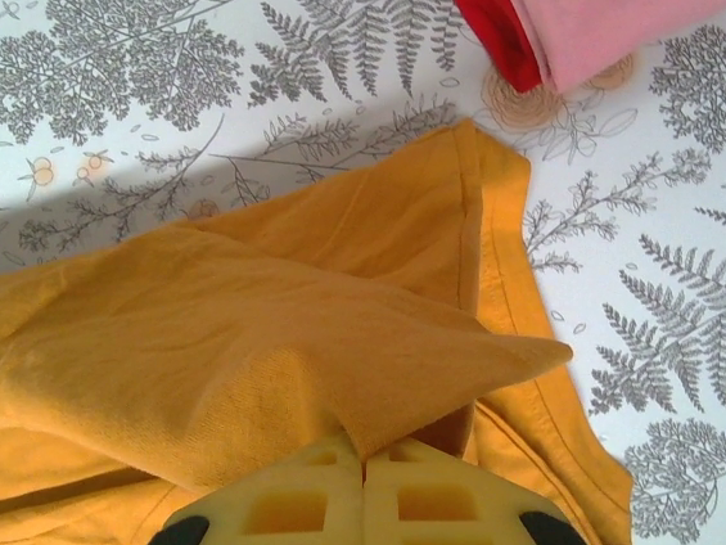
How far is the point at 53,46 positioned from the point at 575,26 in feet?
0.856

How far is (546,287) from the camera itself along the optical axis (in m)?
0.248

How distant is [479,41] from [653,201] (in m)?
0.115

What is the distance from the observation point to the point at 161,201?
0.261 m

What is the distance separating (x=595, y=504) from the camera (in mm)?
240

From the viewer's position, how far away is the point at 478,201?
0.762ft

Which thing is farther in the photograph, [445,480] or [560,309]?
[560,309]

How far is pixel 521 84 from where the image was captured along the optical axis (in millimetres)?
228

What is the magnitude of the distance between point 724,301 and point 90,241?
32.2cm

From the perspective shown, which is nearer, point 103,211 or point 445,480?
point 445,480

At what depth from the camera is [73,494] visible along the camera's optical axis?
259 mm

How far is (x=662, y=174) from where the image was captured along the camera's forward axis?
0.243 metres

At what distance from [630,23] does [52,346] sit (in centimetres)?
27.3

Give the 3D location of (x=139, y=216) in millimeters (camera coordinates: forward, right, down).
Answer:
(262, -118, -30)

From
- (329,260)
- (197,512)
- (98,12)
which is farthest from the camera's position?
(98,12)

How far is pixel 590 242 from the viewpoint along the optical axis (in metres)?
0.246

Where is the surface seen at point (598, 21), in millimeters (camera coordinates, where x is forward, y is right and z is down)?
(191, 91, -97)
